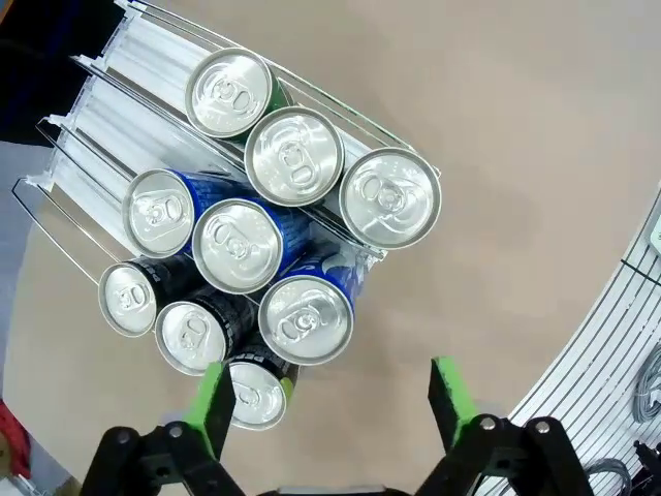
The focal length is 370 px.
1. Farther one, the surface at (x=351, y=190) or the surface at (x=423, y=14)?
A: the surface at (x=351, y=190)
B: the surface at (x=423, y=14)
B
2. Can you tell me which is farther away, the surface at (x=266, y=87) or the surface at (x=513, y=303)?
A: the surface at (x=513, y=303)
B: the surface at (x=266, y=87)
A
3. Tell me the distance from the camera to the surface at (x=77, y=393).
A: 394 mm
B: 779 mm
A
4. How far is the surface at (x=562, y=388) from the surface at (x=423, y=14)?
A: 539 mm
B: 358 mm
A
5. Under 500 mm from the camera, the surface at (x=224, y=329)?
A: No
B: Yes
B
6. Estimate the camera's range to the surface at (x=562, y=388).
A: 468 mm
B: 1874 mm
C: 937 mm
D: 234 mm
A
